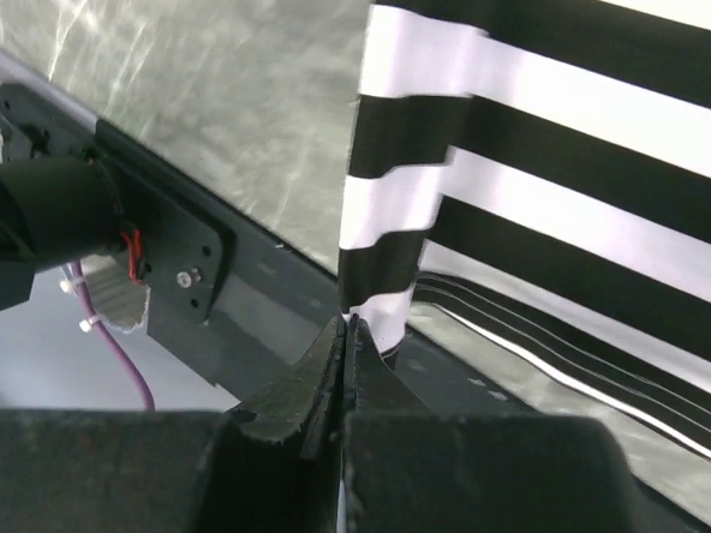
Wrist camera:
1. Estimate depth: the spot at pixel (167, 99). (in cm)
25.6 centimeters or so.
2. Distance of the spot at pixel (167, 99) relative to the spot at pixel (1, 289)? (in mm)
Around 126 millimeters.
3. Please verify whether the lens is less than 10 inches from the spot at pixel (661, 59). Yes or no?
yes
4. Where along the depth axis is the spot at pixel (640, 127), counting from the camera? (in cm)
The spot at pixel (640, 127) sits about 15.3 centimeters away.
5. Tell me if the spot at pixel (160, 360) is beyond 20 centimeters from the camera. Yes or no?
yes
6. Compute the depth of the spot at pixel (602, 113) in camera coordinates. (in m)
I'd say 0.157 meters.
